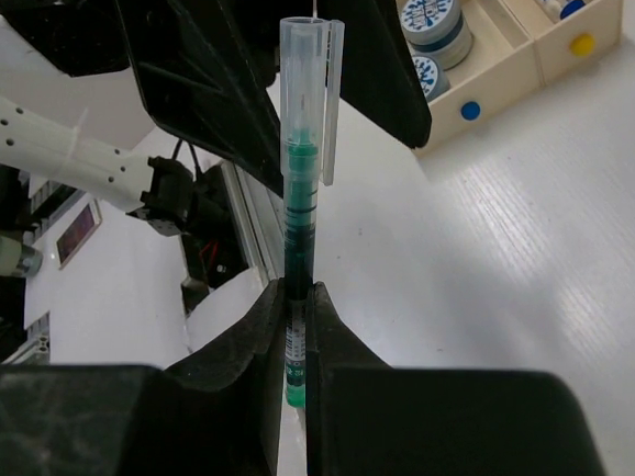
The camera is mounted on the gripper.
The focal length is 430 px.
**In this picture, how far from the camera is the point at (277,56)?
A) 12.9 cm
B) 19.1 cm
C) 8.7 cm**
B)

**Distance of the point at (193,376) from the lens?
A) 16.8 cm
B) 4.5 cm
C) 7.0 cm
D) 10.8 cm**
C)

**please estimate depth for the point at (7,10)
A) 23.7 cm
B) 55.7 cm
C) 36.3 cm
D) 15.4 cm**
A)

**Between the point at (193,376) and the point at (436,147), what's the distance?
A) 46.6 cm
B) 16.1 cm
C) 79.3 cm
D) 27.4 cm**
A)

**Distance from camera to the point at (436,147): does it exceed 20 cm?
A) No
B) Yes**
B)

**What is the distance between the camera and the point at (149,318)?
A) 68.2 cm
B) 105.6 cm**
A)

